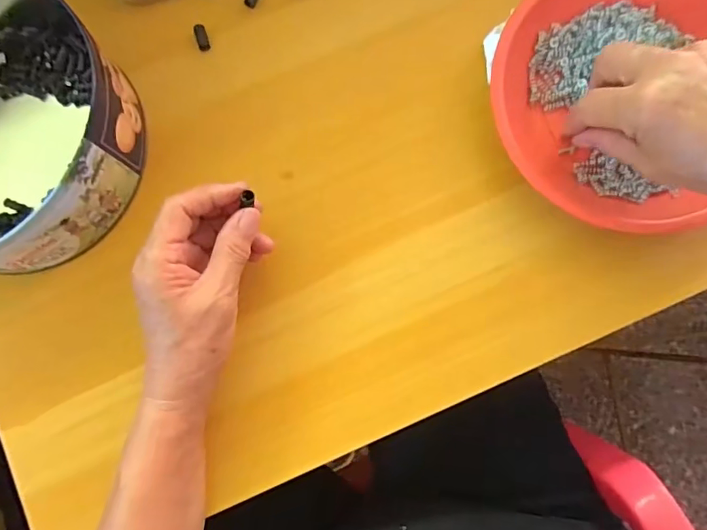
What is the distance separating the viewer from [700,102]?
0.268 meters

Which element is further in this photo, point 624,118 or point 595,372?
point 595,372

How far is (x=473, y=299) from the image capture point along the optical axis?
358 mm

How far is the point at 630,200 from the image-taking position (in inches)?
14.15

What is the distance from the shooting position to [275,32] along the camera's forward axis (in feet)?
1.271

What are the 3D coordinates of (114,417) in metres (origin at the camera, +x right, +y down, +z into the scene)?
(-0.173, 0.110, 0.357)

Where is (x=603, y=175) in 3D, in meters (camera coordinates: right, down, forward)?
(0.176, -0.064, 0.366)

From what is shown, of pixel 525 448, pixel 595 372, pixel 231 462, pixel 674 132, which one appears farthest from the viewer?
pixel 595 372

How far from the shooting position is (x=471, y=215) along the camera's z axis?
36.9 centimetres

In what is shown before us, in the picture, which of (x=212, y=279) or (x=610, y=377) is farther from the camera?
(x=610, y=377)

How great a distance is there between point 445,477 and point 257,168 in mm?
338

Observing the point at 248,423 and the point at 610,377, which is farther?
the point at 610,377

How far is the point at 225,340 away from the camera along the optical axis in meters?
0.305

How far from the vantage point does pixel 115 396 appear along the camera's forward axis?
1.176 feet

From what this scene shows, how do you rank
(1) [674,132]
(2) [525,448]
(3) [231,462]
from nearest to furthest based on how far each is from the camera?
(1) [674,132] → (3) [231,462] → (2) [525,448]

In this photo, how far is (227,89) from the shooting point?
1.250ft

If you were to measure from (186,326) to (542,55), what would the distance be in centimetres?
31.3

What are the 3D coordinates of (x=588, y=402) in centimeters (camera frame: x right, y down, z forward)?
(39.2, 23.1, 87.1)

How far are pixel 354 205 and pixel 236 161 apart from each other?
0.094 m

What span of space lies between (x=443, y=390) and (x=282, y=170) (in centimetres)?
19.6

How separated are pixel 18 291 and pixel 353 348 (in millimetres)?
240

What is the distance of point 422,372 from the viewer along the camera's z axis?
355mm

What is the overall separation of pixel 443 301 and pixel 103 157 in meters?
0.249
